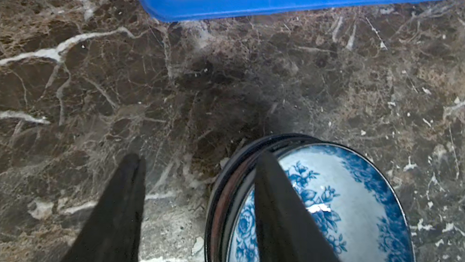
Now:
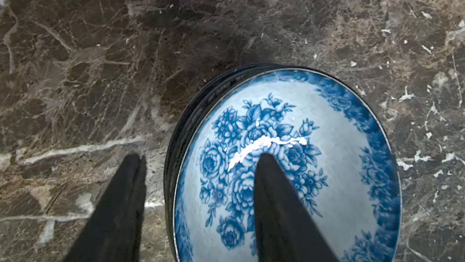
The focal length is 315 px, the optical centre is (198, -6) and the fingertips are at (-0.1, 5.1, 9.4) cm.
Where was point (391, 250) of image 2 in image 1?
out of view
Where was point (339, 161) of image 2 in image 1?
[357, 228]
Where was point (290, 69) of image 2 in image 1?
[324, 143]
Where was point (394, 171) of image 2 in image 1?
[409, 241]
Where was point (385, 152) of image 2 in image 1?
[401, 223]
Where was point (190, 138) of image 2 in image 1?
[230, 205]
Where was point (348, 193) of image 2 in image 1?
[366, 260]
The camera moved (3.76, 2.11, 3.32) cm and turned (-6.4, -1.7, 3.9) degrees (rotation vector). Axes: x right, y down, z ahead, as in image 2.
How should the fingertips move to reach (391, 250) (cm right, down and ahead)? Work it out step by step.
In image 1: out of view, so can't triangulate
Depth ≈ 15.6 cm
Right of the camera ≈ 9.6 cm
Down from the camera ≈ 11.9 cm
From the fingertips = (right, down, depth) - fingertips = (9.6, 11.9, 15.6) - (-0.1, 5.1, 9.4) = (9.7, 6.8, 6.2) cm
Between the fingers? no
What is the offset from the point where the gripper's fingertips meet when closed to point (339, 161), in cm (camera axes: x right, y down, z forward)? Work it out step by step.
In image 1: (357, 228)
Lens distortion: small
With the camera's turn undone = (357, 228) rotated by (6.4, 1.7, -3.9) degrees = (371, 170)
Parallax in x = 371 - 339 = 32 px
Pixels from centre = 371 - 198 = 173 px
Depth = (focal length × move right - pixels from centre × move ahead) / parallax = (315 × 3.76 - 173 × 3.32) / 32 = (1184.4 - 574.36) / 32 = 610.04 / 32 = 19.1 cm
Right of the camera ≈ 8.5 cm
Down from the camera ≈ 9.5 cm
From the fingertips = (right, down, depth) - fingertips = (8.5, 9.5, 19.1) - (-0.1, 5.1, 9.4) = (8.6, 4.4, 9.7) cm
Between the fingers? no
